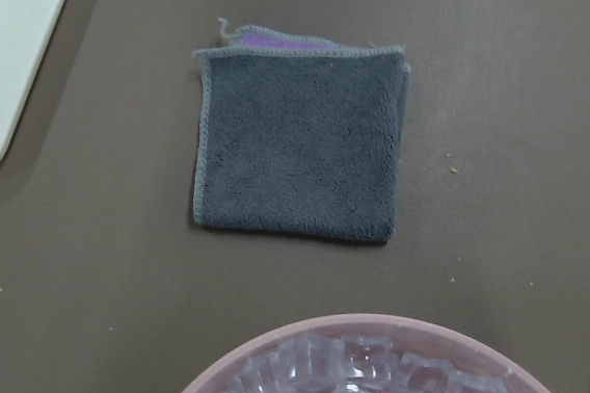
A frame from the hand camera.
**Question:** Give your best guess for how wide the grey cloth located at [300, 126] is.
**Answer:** approximately 12.2 cm

